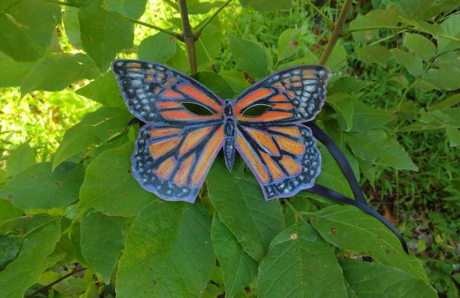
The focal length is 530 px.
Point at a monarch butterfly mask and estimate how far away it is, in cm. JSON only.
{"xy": [230, 129], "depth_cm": 55.5}
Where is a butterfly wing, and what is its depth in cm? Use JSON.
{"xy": [170, 128], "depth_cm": 55.7}
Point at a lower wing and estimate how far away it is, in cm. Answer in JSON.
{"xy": [175, 158], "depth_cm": 56.0}
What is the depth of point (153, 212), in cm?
54.6
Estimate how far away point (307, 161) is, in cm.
56.0
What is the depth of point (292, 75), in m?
0.536
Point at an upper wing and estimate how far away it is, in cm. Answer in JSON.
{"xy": [163, 93], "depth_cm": 54.4}
